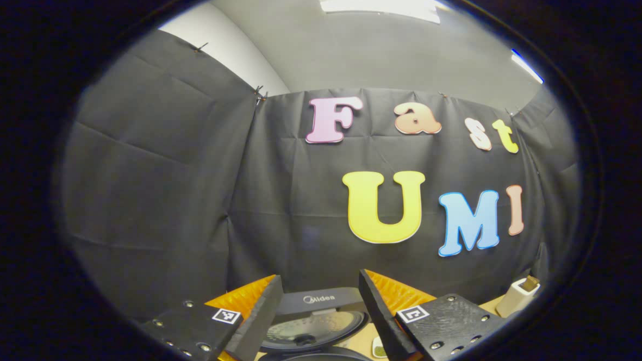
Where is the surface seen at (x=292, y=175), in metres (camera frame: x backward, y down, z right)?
(-0.787, -0.025, -0.132)

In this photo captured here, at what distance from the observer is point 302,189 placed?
754 mm

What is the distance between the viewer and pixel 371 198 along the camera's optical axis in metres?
0.691

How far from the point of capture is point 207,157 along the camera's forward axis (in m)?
0.662

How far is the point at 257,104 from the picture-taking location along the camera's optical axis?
1.057m

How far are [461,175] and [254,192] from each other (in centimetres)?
98.8

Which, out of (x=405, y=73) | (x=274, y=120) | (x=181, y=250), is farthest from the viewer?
(x=405, y=73)

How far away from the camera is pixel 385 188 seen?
70.2 cm

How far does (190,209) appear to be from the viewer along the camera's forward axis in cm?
53.1

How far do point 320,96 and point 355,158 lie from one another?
55.8 centimetres

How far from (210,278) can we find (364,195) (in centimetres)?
76.0

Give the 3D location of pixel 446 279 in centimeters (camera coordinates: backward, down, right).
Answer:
(-49.2, 48.6, 55.8)

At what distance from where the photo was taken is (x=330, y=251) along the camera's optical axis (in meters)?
0.632

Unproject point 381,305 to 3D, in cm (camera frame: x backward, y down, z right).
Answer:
(-7.5, 8.6, 3.8)

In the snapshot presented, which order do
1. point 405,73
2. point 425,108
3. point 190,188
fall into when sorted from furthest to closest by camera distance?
1. point 405,73
2. point 425,108
3. point 190,188

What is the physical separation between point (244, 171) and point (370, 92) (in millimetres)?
895

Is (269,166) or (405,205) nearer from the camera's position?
(405,205)

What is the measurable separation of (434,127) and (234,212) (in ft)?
3.604

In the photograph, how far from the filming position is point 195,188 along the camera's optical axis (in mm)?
579

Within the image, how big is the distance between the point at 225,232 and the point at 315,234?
1.318 feet

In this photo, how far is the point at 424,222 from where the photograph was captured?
61.5 cm

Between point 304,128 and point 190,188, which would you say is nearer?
point 190,188

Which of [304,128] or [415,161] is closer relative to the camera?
[415,161]
